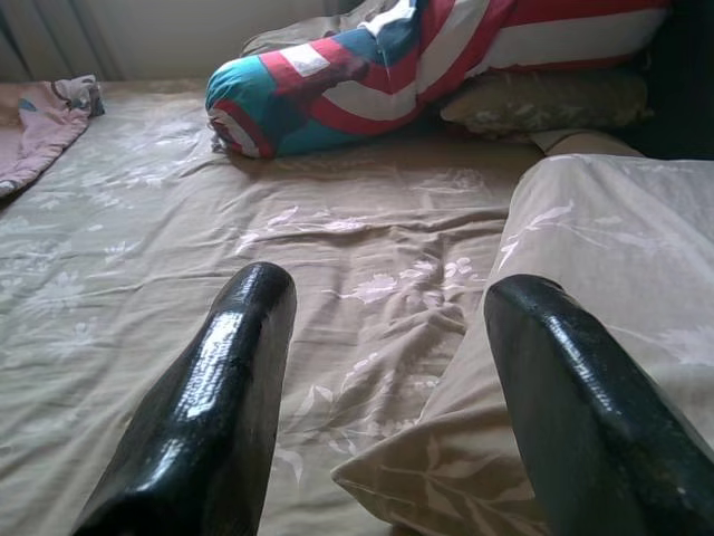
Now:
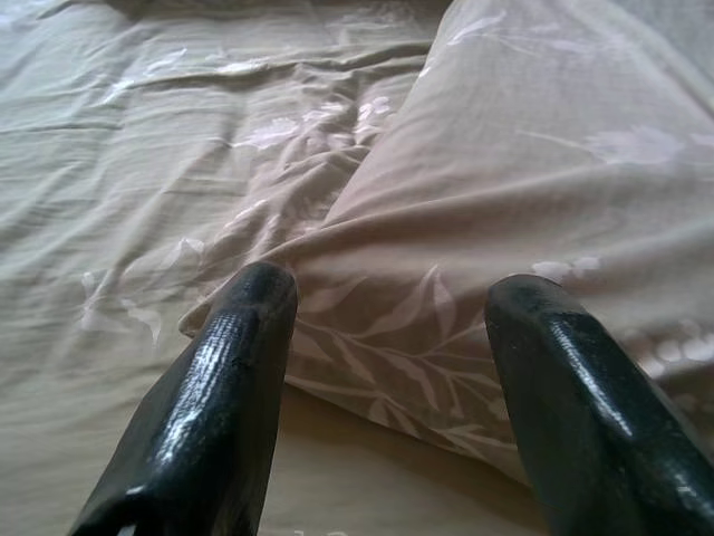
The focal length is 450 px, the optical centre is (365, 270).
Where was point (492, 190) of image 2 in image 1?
hidden
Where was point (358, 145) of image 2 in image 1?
[448, 303]
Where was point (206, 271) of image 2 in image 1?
[336, 418]
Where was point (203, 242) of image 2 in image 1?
[331, 391]
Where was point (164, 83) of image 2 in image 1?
[283, 238]
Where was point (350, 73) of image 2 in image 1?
[436, 235]
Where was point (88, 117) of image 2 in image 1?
[225, 267]
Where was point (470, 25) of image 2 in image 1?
[545, 212]
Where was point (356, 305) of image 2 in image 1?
[489, 476]
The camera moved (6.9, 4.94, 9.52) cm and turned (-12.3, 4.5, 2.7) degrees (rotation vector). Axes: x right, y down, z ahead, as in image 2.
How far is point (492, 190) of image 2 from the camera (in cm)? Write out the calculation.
In image 1: hidden, so can't triangulate
Estimated depth: about 25.9 cm
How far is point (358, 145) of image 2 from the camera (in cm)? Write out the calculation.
In image 1: (448, 303)
Lens distortion: small
With the camera's turn undone = (448, 303) rotated by (12.3, -4.5, -2.7) degrees = (411, 203)
Shift in y = 203 - 145 = 58 px
Pixels from centre = 203 - 270 = -67 px
Depth = (focal length * move down - pixels from centre * move ahead) / shift = (450 * 4.94 - (-67) * 9.52) / 58 = (2223 - (-637.84)) / 58 = 2860.84 / 58 = 49.3 cm
